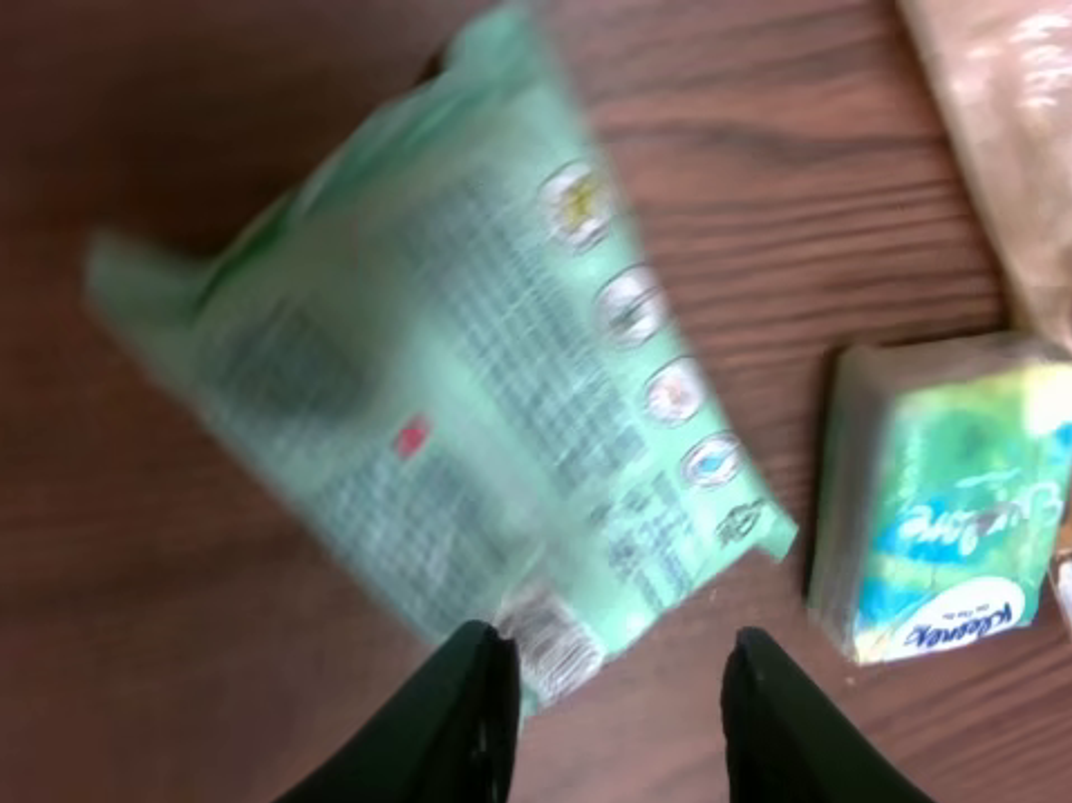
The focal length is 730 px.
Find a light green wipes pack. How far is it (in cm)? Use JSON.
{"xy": [421, 350], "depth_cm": 11.5}
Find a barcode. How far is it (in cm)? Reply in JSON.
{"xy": [560, 656], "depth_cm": 15.4}
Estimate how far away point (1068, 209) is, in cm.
14.2
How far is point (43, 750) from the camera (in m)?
0.153
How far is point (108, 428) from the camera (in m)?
0.133
